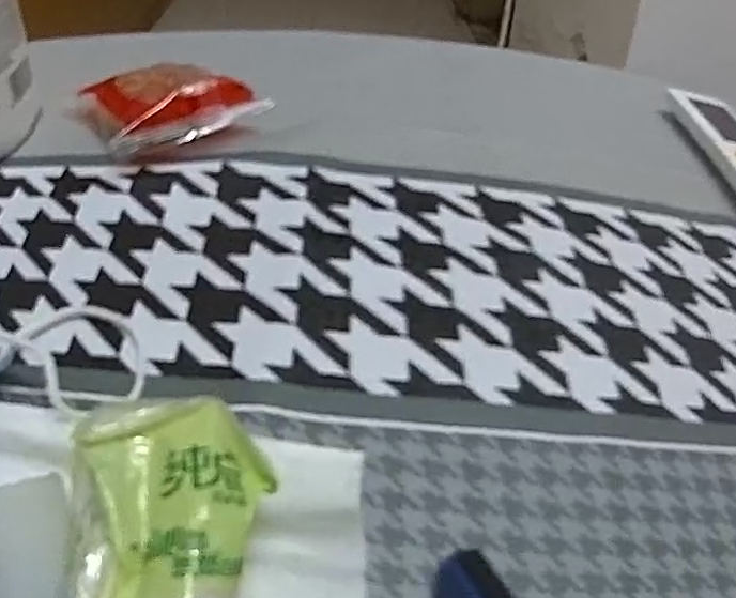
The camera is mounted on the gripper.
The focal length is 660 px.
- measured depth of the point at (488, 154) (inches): 11.8
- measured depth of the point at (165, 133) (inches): 10.3
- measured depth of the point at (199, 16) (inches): 95.4
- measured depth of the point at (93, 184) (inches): 10.1
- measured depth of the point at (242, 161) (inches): 10.8
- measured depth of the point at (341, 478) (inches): 6.4
